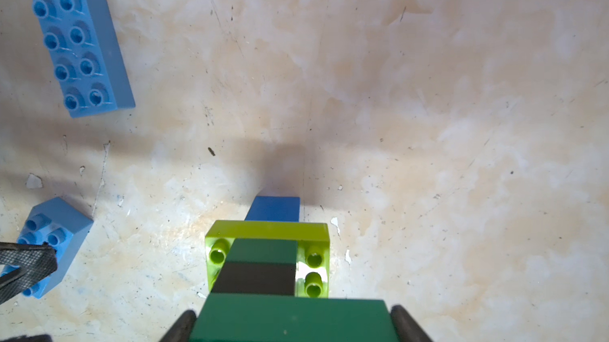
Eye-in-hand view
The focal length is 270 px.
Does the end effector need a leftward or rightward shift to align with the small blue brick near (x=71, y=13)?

Left.

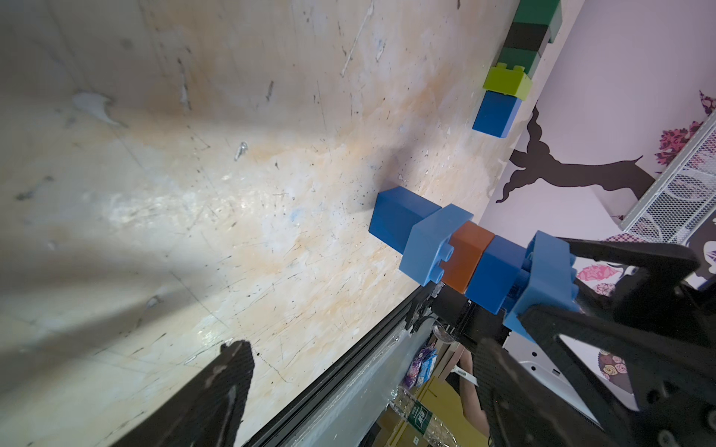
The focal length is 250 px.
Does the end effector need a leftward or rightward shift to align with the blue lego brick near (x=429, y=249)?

Right.

